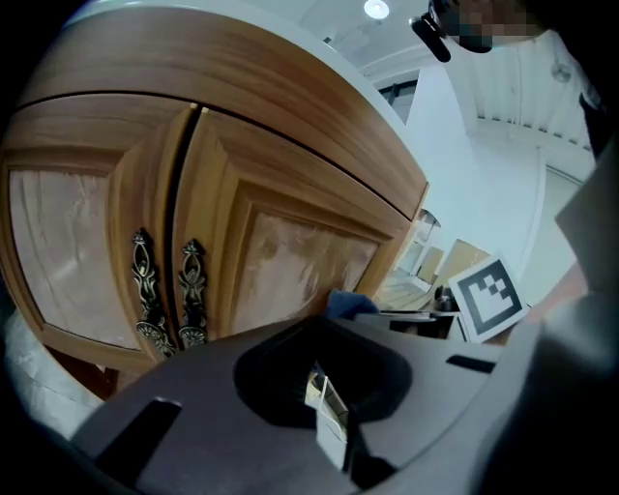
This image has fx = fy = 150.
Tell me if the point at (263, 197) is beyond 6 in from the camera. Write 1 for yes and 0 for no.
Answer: 0
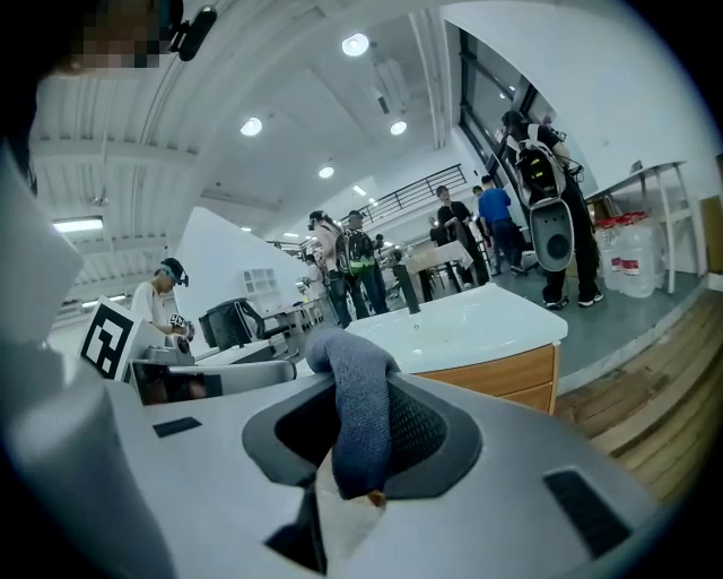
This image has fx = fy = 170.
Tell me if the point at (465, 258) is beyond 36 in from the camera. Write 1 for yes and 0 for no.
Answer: 1
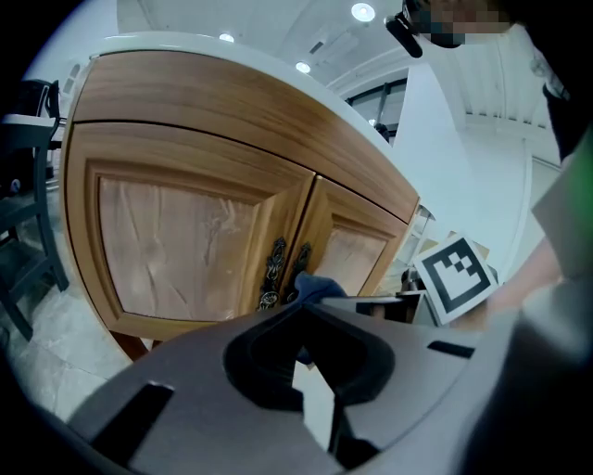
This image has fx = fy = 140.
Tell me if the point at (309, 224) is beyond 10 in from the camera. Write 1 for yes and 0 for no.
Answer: 0
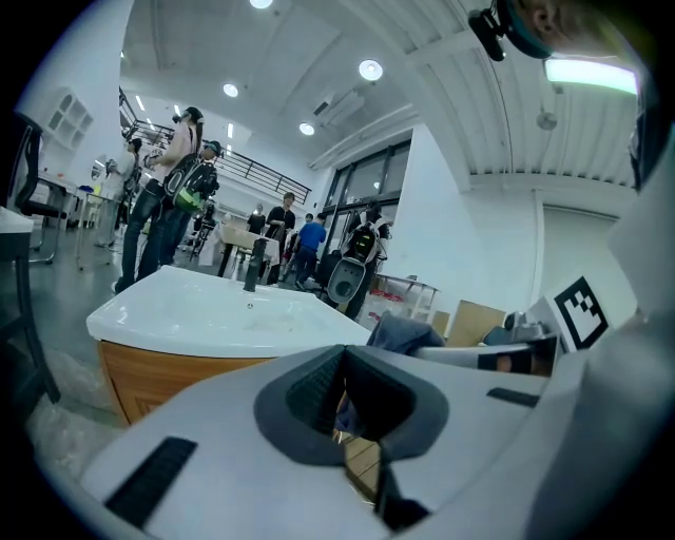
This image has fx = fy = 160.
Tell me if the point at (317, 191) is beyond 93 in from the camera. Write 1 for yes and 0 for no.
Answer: 1
